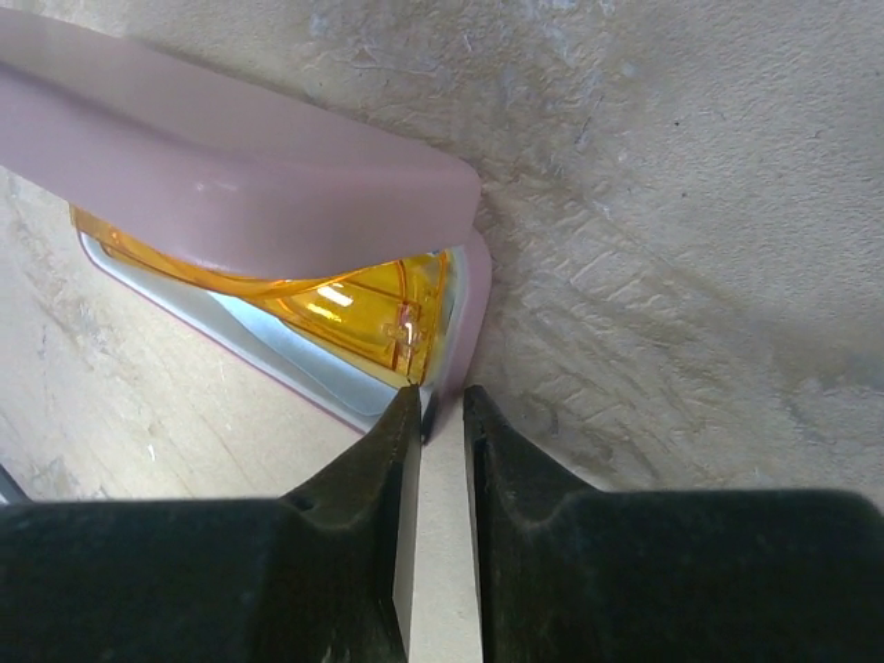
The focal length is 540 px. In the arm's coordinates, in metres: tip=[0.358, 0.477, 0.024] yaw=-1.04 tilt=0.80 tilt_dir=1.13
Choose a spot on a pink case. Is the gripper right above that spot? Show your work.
Pink case: pixel (234, 180)
Where the gripper would land: (446, 396)
Error right in the image: about 0.010 m (as if seen from straight overhead; perspective puts the point's pixel left of the landing spot)
Error up in the image: about 0.056 m
Image right, in the arm's axes = (cos(yaw), sin(yaw)) = (cos(-1.04), sin(-1.04)) = (0.506, -0.862)
Image up, in the arm's axes = (-sin(yaw), cos(yaw)) = (0.862, 0.506)
Move = error right * image right + error up * image up = 0.010 * (0.506, -0.862) + 0.056 * (0.862, 0.506) = (0.053, 0.020) m
Target = tip + move = (0.358, 0.477) + (0.053, 0.020) = (0.411, 0.497) m
Length of the move = sqrt(0.053^2 + 0.020^2) = 0.057 m
Lined up (within 0.02 m)? 0.057 >= 0.02, so no
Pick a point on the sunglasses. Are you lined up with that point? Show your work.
Sunglasses: pixel (346, 310)
Where the gripper would land: (446, 396)
Error right in the image: about -0.033 m
Error up in the image: about 0.021 m
Image right, in the arm's axes = (cos(yaw), sin(yaw)) = (cos(-1.04), sin(-1.04)) = (0.506, -0.862)
Image up, in the arm's axes = (-sin(yaw), cos(yaw)) = (0.862, 0.506)
Move = error right * image right + error up * image up = -0.033 * (0.506, -0.862) + 0.021 * (0.862, 0.506) = (0.001, 0.039) m
Target = tip + move = (0.358, 0.477) + (0.001, 0.039) = (0.359, 0.516) m
Length of the move = sqrt(0.001^2 + 0.039^2) = 0.039 m
Lined up (within 0.02 m)? 0.039 >= 0.02, so no
